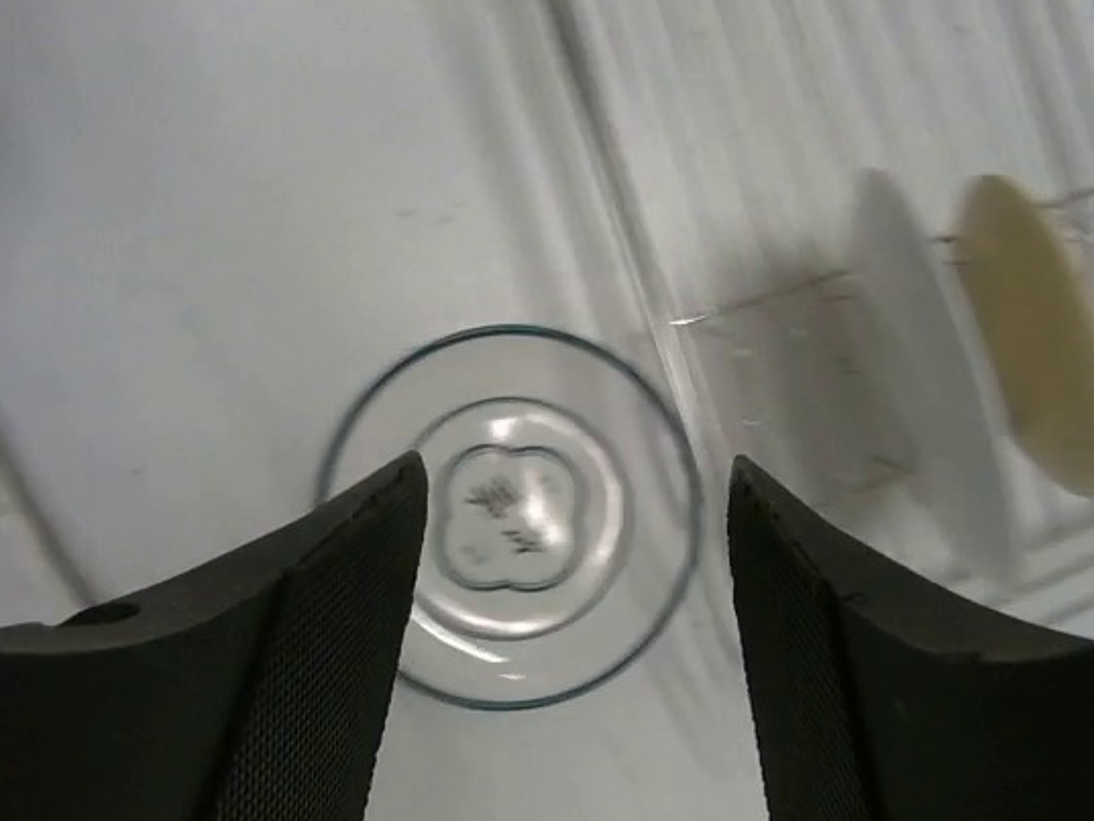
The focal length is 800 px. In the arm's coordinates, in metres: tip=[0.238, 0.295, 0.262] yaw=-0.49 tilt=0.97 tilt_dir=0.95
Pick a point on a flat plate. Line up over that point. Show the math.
Flat plate: pixel (504, 494)
Spot straight below the gripper: (502, 452)
Offset right in the picture ≈ 0.002 m
Offset up in the picture ≈ -0.021 m
Picture right, in the arm's axes = (cos(yaw), sin(yaw)) = (cos(-0.49), sin(-0.49)) = (0.882, -0.471)
Picture up, in the arm's axes = (-sin(yaw), cos(yaw)) = (0.471, 0.882)
Move = offset right × picture right + offset up × picture up = 0.002 × (0.882, -0.471) + (-0.021) × (0.471, 0.882) = (-0.008, -0.019) m
Goal = tip + move = (0.238, 0.295) + (-0.008, -0.019) = (0.230, 0.276) m
Distance to move = √((-0.008)² + (-0.019)²) = 0.021 m
Lined up before moving (within 0.02 m)? 0.021 ≥ 0.02, so no
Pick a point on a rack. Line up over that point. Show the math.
Rack: pixel (771, 5)
Spot straight below the gripper: (502, 452)
Offset right in the picture ≈ 0.140 m
Offset up in the picture ≈ 0.240 m
Picture right, in the arm's axes = (cos(yaw), sin(yaw)) = (cos(-0.49), sin(-0.49)) = (0.882, -0.471)
Picture up, in the arm's axes = (-sin(yaw), cos(yaw)) = (0.471, 0.882)
Move = offset right × picture right + offset up × picture up = 0.140 × (0.882, -0.471) + 0.240 × (0.471, 0.882) = (0.237, 0.146) m
Goal = tip + move = (0.238, 0.295) + (0.237, 0.146) = (0.475, 0.441) m
Distance to move = √(0.237² + 0.146²) = 0.278 m
Lined up before moving (within 0.02 m)? 0.278 ≥ 0.02, so no
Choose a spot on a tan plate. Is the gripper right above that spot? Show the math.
Tan plate: pixel (1037, 331)
Spot straight below the gripper: (502, 452)
Offset right in the picture ≈ 0.196 m
Offset up in the picture ≈ 0.048 m
Picture right, in the arm's axes = (cos(yaw), sin(yaw)) = (cos(-0.49), sin(-0.49)) = (0.882, -0.471)
Picture up, in the arm's axes = (-sin(yaw), cos(yaw)) = (0.471, 0.882)
Move = offset right × picture right + offset up × picture up = 0.196 × (0.882, -0.471) + 0.048 × (0.471, 0.882) = (0.195, -0.050) m
Goal = tip + move = (0.238, 0.295) + (0.195, -0.050) = (0.433, 0.245) m
Distance to move = √(0.195² + (-0.050)²) = 0.201 m
Lined up (within 0.02 m)? 0.201 ≥ 0.02, so no
